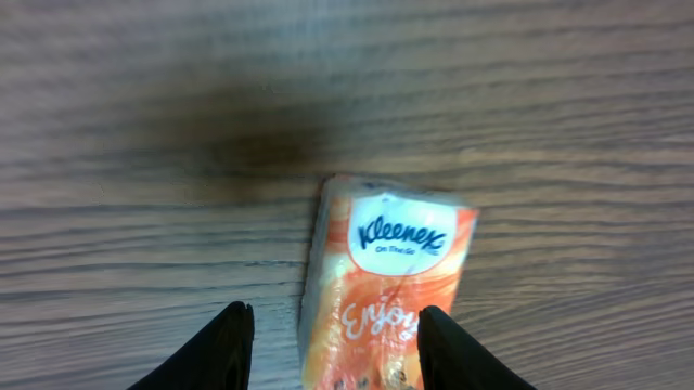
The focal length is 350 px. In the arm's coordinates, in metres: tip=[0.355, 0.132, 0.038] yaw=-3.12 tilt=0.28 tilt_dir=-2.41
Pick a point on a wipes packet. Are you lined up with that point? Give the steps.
Wipes packet: pixel (394, 231)
Where the gripper would land: (330, 287)
Gap right in the image ≈ 0.020 m
Gap up in the image ≈ 0.019 m
Image right, in the arm's axes = (cos(yaw), sin(yaw)) = (cos(-3.12), sin(-3.12)) = (-1.000, -0.022)
Image up, in the arm's axes = (-sin(yaw), cos(yaw)) = (0.022, -1.000)
Move = gap right * image right + gap up * image up = 0.020 * (-1.000, -0.022) + 0.019 * (0.022, -1.000) = (-0.020, -0.019) m
Goal = tip + move = (0.355, 0.132) + (-0.020, -0.019) = (0.335, 0.113) m
Distance to move = sqrt((-0.020)^2 + (-0.019)^2) = 0.028 m
Lined up (within 0.02 m)? 0.028 >= 0.02, so no
